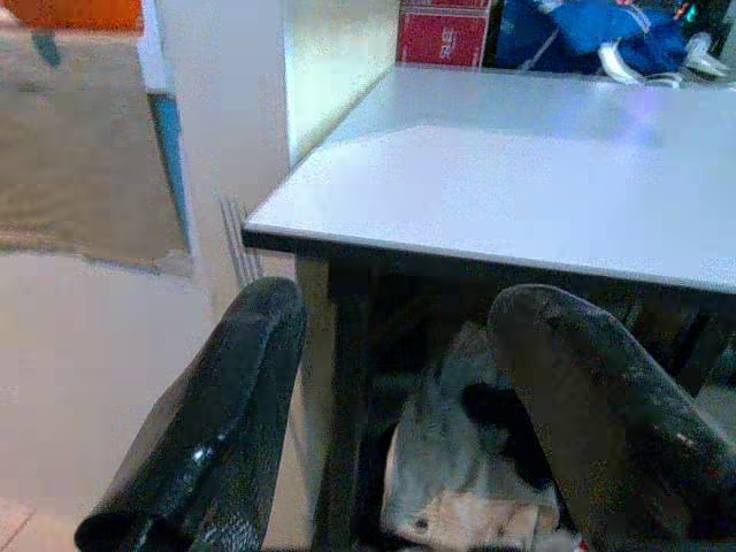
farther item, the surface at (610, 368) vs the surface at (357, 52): surface at (357, 52)
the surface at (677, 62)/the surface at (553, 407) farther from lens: surface at (677, 62)
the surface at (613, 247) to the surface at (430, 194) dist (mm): 122
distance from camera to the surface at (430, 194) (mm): 331
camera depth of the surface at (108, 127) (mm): 383
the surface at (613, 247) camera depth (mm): 281
